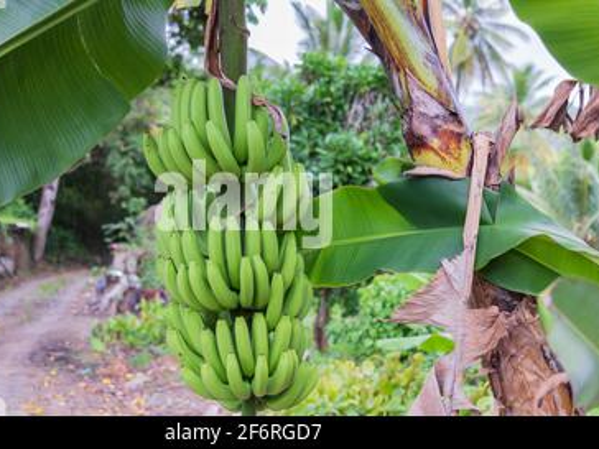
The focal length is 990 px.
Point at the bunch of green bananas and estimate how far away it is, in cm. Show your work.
Pixel: (232, 257)
Edges: (213, 79), (255, 408)
Size in the image = sqrt((255 - 213)^2 + (408 - 79)^2) = 332 px
True size ≈ 70.1 cm
Distance = focal length * true size / size in the image = 990 * 70.1 / 332 = 209.0 cm
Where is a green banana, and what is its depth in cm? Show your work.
Pixel: (242, 119)
Edges: (241, 163), (244, 76)
Size in the image = sqrt((244 - 241)^2 + (163 - 76)^2) = 87 px
True size ≈ 18.5 cm
Distance = focal length * true size / size in the image = 990 * 18.5 / 87 = 210.5 cm
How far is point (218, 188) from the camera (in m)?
2.11
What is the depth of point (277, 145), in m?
2.11
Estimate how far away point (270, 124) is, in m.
2.13
